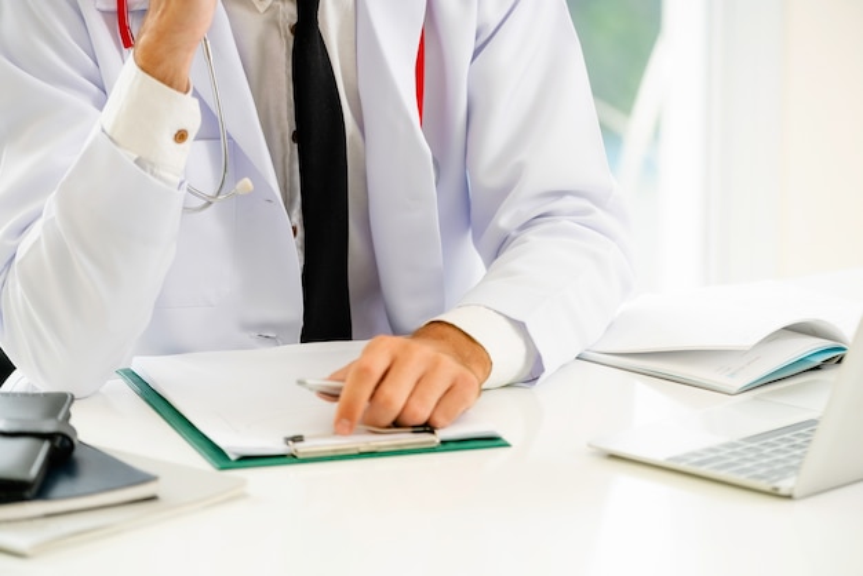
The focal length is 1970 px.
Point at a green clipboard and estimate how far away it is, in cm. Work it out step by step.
Location: (255, 462)
Endpoints: (120, 376), (506, 445)
Apparent size = √((506 - 120)² + (445 - 376)²) = 392 px
True size ≈ 31.8 cm
Depth = focal length · true size / apparent size = 1970 · 31.8 / 392 = 159.8 cm
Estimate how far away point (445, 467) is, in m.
1.497
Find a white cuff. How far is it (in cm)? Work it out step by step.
Location: (152, 121)
Endpoints: (119, 77), (185, 168)
Apparent size = √((185 - 119)² + (168 - 77)²) = 112 px
True size ≈ 9.9 cm
Depth = focal length · true size / apparent size = 1970 · 9.9 / 112 = 174.1 cm
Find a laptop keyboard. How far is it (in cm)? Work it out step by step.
Location: (756, 454)
Endpoints: (667, 460), (808, 445)
Apparent size = √((808 - 667)² + (460 - 445)²) = 142 px
True size ≈ 10.7 cm
Depth = focal length · true size / apparent size = 1970 · 10.7 / 142 = 148.4 cm
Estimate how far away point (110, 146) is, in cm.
172.0
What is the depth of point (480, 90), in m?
2.064
